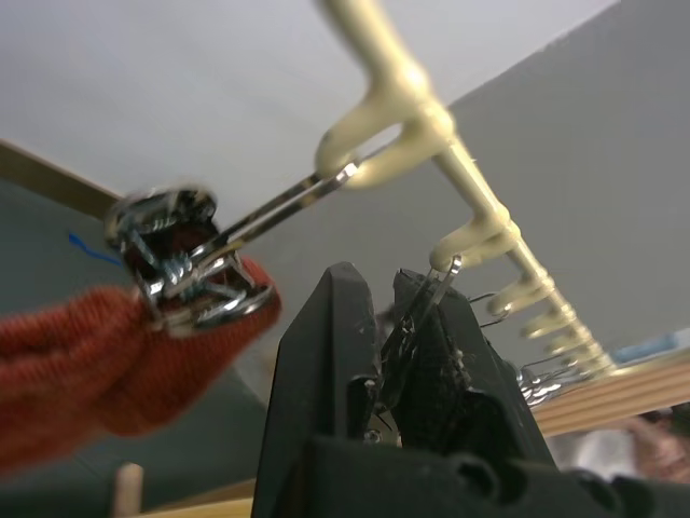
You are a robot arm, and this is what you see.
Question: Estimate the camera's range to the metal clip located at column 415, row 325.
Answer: approx. 8.0 cm

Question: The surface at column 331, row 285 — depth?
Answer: approx. 8.1 cm

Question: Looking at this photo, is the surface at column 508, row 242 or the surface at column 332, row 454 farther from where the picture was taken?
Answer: the surface at column 508, row 242

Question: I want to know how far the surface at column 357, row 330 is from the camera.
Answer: approx. 7.2 cm

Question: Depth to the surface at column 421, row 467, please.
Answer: approx. 5.0 cm

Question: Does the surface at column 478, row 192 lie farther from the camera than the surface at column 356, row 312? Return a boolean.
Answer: true

